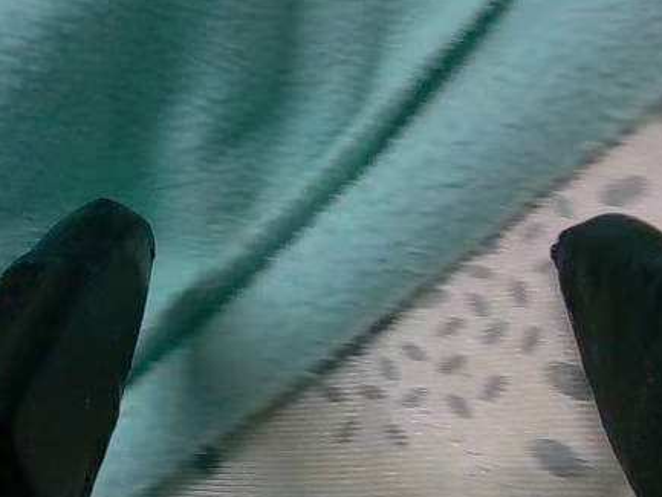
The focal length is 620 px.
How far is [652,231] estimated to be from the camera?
0.090m

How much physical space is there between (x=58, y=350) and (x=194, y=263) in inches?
1.98

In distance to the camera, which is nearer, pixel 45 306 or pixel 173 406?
pixel 45 306

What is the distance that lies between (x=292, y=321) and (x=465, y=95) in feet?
0.168

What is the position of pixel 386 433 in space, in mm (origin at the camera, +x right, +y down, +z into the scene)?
(10, 32, 112)

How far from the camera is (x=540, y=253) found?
112mm

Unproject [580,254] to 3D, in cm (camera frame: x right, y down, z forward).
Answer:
(3.9, 0.1, 9.8)

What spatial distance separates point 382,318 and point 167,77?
0.057 m

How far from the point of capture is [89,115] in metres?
0.098

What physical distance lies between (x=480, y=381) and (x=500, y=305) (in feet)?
0.045

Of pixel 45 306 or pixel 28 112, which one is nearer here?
pixel 45 306

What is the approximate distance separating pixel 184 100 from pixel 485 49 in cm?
5.5

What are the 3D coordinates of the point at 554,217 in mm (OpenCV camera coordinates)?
(40, -6, 113)

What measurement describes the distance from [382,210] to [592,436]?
0.049 m

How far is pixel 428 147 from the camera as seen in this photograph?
0.364 ft

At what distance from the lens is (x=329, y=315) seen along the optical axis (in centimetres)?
11.2

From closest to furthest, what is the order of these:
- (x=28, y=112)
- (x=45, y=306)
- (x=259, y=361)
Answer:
(x=45, y=306) < (x=28, y=112) < (x=259, y=361)

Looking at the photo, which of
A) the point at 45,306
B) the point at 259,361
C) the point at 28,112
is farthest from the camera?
the point at 259,361

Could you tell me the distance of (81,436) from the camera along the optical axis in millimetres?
71

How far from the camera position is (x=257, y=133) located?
0.365 feet

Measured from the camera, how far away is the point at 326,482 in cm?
11.3

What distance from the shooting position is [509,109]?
0.111 metres
